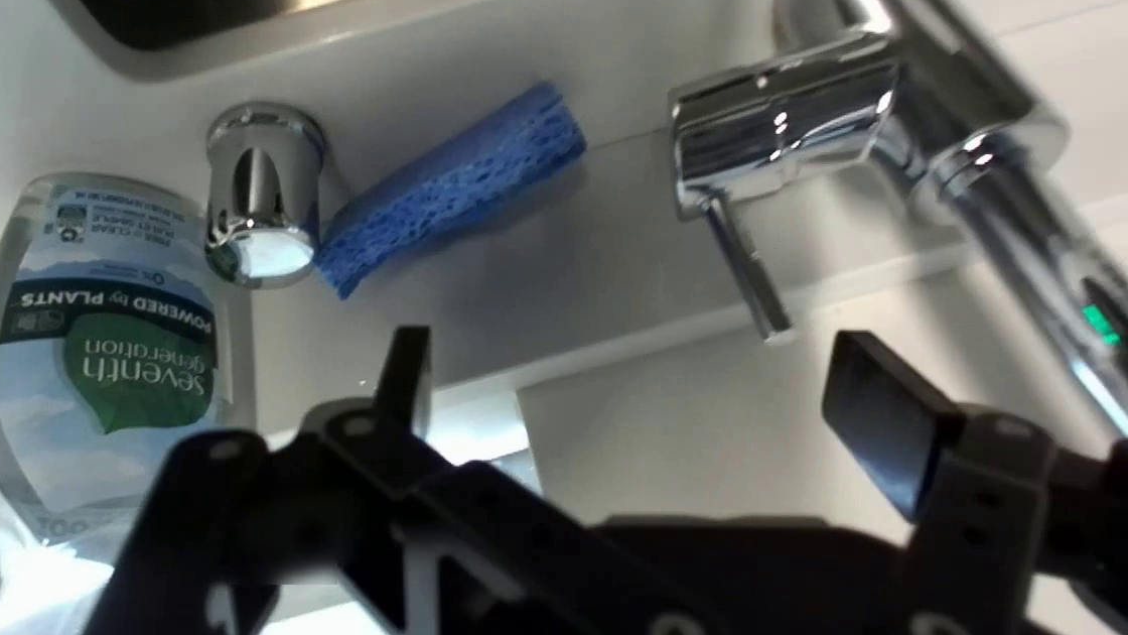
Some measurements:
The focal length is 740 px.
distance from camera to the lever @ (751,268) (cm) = 24.4
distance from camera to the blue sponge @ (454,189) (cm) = 26.8
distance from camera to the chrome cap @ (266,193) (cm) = 27.4
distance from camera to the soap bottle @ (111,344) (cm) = 25.9
